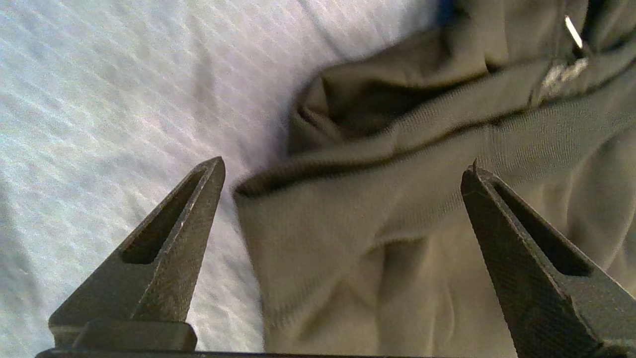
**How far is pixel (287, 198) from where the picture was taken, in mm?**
roughly 132 mm

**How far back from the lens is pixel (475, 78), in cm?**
roughly 18.2 cm

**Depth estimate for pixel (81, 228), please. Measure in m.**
roughly 0.129 m

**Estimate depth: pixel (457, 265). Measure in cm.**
roughly 20.9 cm

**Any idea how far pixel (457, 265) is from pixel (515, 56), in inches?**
roughly 5.3 in

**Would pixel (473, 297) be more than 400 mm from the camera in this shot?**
no

